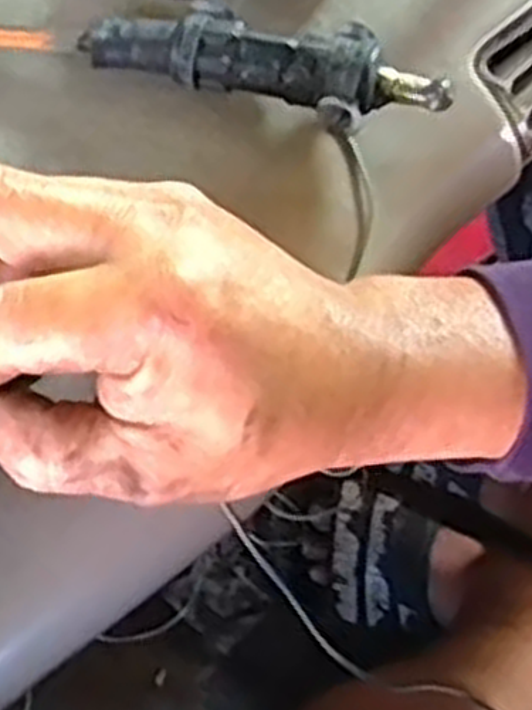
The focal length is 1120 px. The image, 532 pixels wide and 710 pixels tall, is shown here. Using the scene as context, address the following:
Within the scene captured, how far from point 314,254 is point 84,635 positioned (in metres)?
0.15

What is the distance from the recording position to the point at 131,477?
314mm

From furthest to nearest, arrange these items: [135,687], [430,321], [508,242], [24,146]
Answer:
[135,687] > [508,242] > [24,146] > [430,321]

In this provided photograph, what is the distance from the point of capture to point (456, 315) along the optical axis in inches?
14.05

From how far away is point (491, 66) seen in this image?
42.5 centimetres

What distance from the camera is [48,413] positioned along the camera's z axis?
0.31 metres

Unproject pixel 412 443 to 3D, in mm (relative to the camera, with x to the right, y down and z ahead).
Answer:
(44, 27, 349)

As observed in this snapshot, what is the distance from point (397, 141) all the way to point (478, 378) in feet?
0.34

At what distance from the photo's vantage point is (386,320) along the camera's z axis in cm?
35.0

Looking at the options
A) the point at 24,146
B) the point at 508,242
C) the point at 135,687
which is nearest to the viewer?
the point at 24,146

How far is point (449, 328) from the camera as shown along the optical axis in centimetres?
35.2

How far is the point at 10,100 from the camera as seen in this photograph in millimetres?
402

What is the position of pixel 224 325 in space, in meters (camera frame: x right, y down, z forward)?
(-0.011, -0.008, 0.296)

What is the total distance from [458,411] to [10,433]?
5.33 inches

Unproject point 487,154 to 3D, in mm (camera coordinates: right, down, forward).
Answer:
(81, -74, 420)

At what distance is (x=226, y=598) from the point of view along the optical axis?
909 mm

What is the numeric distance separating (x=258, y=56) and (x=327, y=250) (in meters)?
0.07

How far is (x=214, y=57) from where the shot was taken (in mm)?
386

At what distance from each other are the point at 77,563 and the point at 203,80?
0.564 feet

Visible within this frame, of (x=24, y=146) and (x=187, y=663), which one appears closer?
(x=24, y=146)

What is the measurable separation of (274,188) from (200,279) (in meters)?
0.11

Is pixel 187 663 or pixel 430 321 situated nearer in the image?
pixel 430 321

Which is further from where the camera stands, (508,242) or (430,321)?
(508,242)
